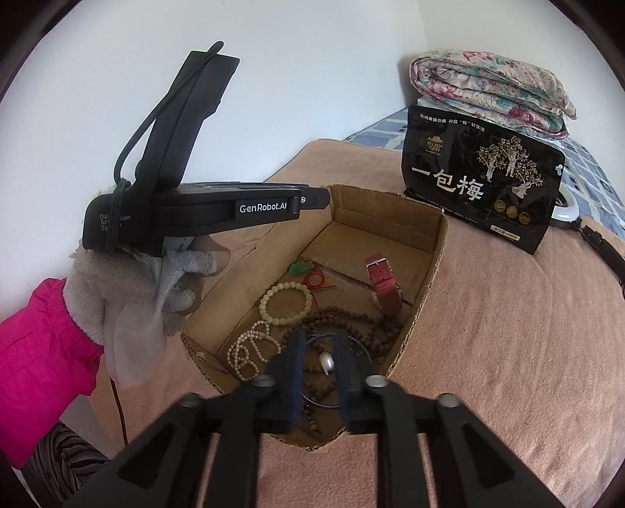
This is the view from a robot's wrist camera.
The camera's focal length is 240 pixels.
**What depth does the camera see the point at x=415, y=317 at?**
16.3 cm.

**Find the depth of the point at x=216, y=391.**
21.8 cm.

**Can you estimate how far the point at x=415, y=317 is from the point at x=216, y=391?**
20.8 cm.

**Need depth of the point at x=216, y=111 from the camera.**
34.7 cm.

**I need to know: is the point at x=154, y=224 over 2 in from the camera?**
Yes.

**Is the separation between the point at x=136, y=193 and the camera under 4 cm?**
No.

